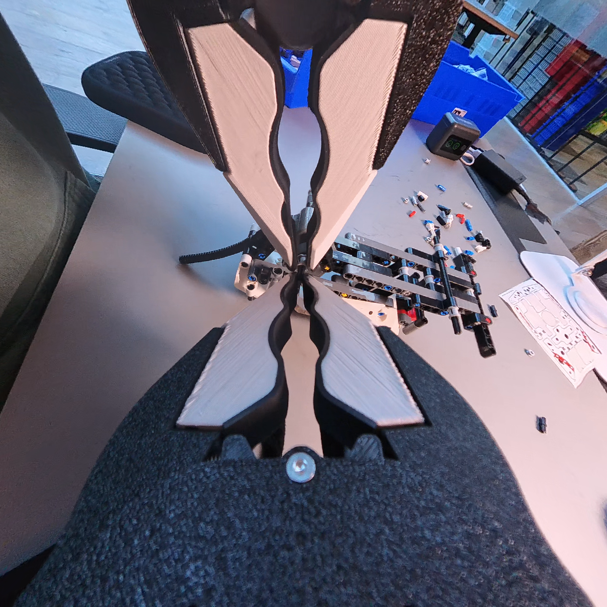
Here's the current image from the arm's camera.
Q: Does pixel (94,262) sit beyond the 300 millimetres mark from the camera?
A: Nope.
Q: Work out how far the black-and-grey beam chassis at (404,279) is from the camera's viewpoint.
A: It's about 19.7 centimetres away.
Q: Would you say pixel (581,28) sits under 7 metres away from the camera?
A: Yep.
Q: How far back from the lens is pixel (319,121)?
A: Looks like 9.4 centimetres.
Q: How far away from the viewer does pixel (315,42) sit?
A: Somewhere near 9.0 centimetres.
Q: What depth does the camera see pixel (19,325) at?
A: Roughly 16.3 centimetres from the viewpoint.
